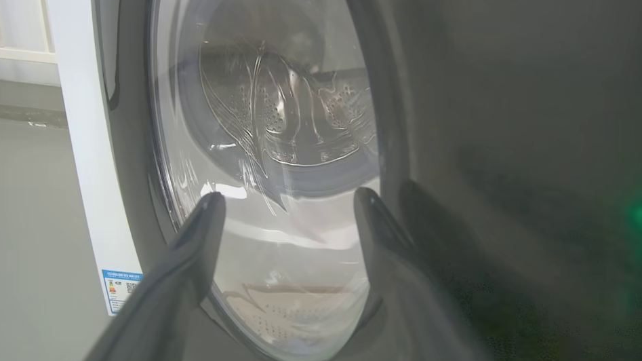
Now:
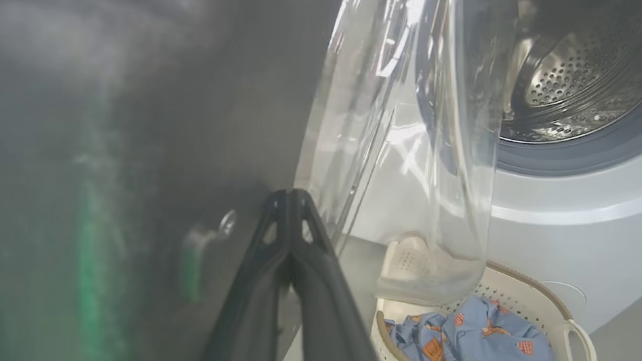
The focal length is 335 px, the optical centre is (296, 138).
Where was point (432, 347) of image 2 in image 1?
out of view
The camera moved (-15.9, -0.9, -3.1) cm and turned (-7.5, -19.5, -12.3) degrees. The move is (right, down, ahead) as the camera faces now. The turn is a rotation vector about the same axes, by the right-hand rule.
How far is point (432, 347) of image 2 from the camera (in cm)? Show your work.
Match in image 1: out of view, so can't triangulate
Estimated depth ≈ 48.2 cm
